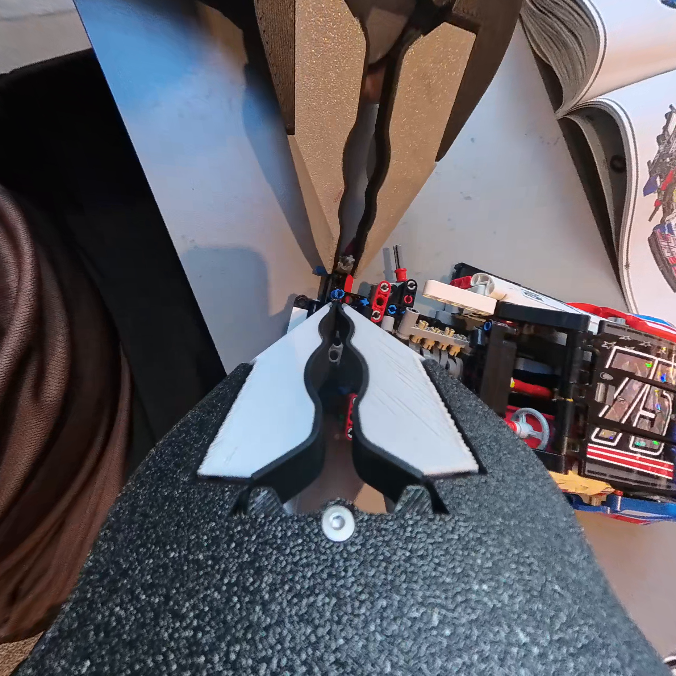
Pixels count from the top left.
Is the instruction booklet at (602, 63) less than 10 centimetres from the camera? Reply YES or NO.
NO
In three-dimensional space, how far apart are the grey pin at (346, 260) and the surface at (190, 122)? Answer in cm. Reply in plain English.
The grey pin at (346, 260) and the surface at (190, 122) sit about 12.3 centimetres from each other.
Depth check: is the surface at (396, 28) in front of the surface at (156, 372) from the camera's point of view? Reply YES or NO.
YES
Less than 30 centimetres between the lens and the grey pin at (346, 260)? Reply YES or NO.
YES
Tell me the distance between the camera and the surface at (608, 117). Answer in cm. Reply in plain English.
Looking through the camera, the surface at (608, 117) is about 21.2 centimetres away.
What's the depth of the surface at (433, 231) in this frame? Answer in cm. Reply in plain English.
The surface at (433, 231) lies at roughly 19.7 centimetres from the camera.
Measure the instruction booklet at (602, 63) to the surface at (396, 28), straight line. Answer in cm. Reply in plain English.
As the crow flies, the instruction booklet at (602, 63) to the surface at (396, 28) is 18.3 centimetres.
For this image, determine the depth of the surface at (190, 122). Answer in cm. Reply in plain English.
By my estimate, the surface at (190, 122) is 16.8 centimetres from the camera.
